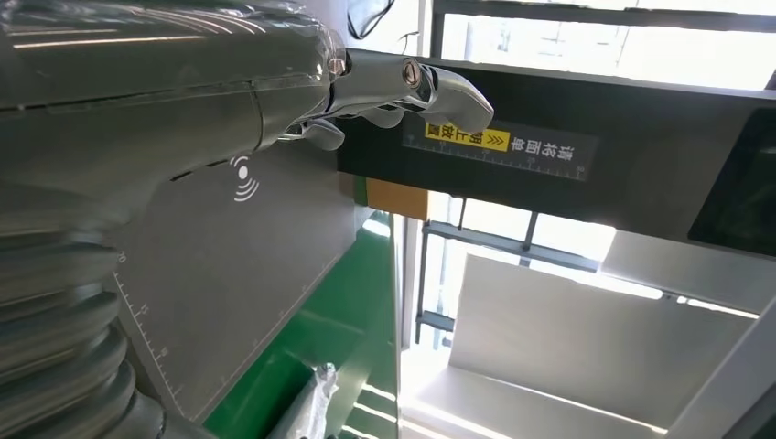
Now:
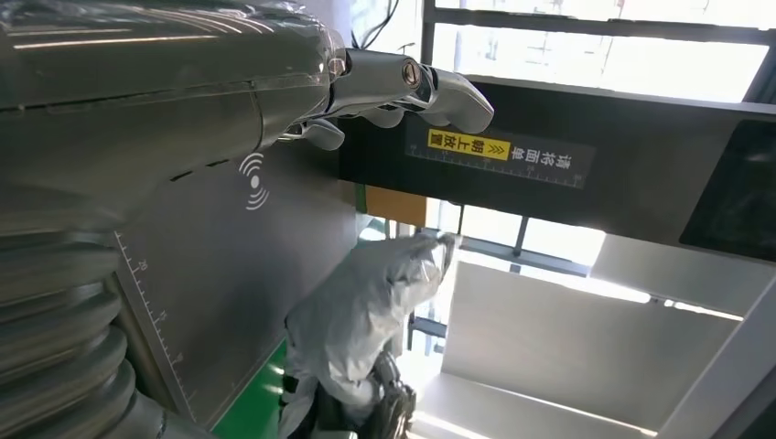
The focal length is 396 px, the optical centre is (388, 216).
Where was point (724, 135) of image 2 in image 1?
[737, 125]
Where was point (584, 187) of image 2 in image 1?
[587, 180]
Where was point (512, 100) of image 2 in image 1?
[515, 88]
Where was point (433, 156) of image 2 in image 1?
[430, 147]
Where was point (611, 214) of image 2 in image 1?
[616, 208]
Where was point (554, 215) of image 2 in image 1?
[558, 209]
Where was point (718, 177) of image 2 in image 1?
[731, 170]
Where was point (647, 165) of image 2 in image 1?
[654, 157]
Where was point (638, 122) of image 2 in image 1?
[645, 111]
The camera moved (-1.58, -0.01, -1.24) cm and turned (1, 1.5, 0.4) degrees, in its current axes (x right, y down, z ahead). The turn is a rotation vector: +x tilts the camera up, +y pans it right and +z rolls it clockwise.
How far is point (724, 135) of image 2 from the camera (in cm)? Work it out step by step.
Match in image 1: (737, 125)
Lens distortion: small
Without the rotation = (737, 125) rotated by (-1, -1.5, -0.4) degrees = (717, 132)
Shift in x = 717 - 724 = -7 px, too small to triangulate
Depth by eye ≈ 36.3 cm
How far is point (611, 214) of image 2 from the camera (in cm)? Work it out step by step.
Match in image 1: (616, 208)
Lens distortion: small
Without the rotation = (616, 208) rotated by (-1, -1.5, -0.4) degrees = (602, 213)
Shift in x = 602 - 611 = -9 px, too small to triangulate
Depth by eye ≈ 42.9 cm
